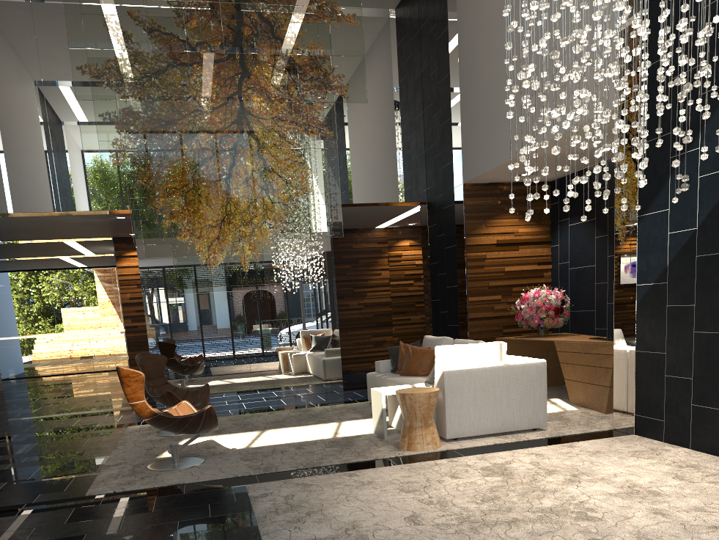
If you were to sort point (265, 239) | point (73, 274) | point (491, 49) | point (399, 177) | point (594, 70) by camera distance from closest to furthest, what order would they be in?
1. point (594, 70)
2. point (491, 49)
3. point (265, 239)
4. point (399, 177)
5. point (73, 274)

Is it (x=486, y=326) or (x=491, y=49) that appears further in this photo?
(x=486, y=326)

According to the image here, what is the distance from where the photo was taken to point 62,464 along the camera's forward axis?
5742 millimetres

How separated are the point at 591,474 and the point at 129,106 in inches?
273

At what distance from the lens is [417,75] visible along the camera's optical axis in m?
10.4

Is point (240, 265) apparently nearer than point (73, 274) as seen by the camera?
Yes

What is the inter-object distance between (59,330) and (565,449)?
51.2ft

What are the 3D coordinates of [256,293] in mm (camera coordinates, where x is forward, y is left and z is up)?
(9520, 1526, -354)

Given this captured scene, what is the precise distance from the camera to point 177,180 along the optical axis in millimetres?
8474

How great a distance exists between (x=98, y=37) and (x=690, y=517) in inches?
321

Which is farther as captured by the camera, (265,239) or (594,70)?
(265,239)

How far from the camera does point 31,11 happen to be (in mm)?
9102

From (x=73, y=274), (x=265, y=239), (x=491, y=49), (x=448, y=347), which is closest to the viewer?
(x=448, y=347)

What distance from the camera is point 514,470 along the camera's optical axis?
4.48 metres

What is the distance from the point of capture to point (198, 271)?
8449 millimetres

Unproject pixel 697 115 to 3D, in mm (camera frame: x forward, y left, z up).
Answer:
(4954, -2431, 1071)

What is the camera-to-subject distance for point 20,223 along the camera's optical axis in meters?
9.66

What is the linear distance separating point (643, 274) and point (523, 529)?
2935mm

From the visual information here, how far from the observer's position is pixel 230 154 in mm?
8669

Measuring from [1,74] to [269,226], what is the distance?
3882mm

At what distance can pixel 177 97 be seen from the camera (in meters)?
8.56

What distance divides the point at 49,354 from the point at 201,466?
13.8 metres

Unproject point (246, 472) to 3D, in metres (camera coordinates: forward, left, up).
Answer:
(4.95, 0.93, -1.62)
